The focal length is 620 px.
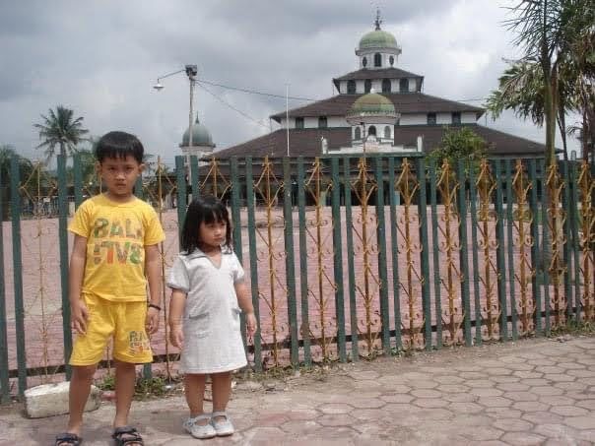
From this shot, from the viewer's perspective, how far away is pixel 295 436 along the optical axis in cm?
306

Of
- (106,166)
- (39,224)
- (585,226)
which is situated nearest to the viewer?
(106,166)

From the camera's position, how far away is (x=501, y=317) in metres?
4.86

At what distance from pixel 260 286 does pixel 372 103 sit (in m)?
41.2

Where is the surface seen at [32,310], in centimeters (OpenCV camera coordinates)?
(-308, 102, 720)

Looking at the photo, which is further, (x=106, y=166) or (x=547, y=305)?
(x=547, y=305)

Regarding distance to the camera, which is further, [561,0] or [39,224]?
[561,0]

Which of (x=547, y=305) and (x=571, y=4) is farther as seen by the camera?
(x=571, y=4)

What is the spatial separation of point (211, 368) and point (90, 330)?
586 millimetres

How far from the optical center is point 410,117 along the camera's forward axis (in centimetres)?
5400

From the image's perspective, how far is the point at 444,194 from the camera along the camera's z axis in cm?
460

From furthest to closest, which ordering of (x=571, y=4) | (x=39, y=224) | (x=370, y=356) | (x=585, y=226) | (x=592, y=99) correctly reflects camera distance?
(x=592, y=99) → (x=571, y=4) → (x=585, y=226) → (x=370, y=356) → (x=39, y=224)

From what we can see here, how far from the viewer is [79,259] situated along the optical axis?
2.78 metres

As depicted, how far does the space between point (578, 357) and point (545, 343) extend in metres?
0.45

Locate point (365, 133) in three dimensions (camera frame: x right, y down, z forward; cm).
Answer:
(524, -686, 4744)

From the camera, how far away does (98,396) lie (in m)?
3.56

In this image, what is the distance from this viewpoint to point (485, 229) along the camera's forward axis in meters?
4.79

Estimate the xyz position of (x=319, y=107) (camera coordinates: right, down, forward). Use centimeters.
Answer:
(193, -1006, 5406)

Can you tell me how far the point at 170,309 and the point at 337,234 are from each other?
164 cm

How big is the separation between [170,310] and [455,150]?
27347 millimetres

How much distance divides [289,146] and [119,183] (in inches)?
1793

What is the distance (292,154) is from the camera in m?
48.0

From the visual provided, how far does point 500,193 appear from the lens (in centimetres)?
476
